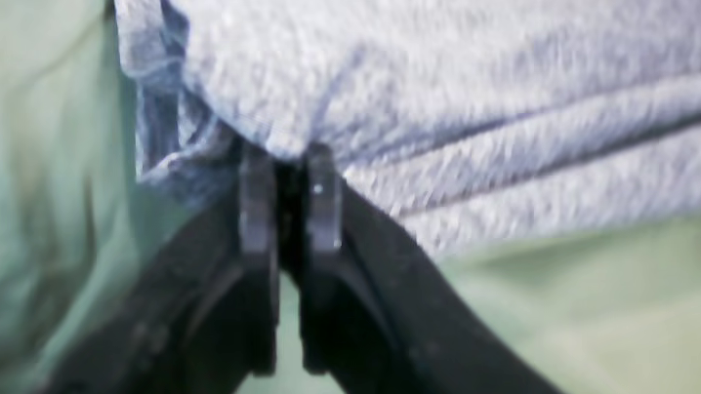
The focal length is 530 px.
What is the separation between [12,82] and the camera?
0.614 ft

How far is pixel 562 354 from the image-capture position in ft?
0.778

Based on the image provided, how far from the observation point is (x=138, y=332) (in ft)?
0.221

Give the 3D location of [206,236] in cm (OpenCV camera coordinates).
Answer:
(-2.5, 0.7, 9.0)

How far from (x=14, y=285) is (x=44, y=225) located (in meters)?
0.023

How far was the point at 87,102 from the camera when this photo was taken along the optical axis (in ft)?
0.640

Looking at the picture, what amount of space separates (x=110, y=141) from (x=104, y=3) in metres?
0.056

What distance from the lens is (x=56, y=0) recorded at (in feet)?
0.648

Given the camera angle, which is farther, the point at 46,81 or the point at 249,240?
the point at 46,81

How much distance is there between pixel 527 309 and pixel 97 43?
0.680ft

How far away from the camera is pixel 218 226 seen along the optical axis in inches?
3.68

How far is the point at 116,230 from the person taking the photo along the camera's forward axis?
190 millimetres

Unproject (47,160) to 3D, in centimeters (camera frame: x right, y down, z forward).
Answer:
(-11.3, -1.4, 18.7)

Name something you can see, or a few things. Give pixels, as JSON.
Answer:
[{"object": "T-shirt", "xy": [517, 40]}]

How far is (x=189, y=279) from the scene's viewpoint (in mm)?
78

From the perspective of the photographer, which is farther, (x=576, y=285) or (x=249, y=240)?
(x=576, y=285)
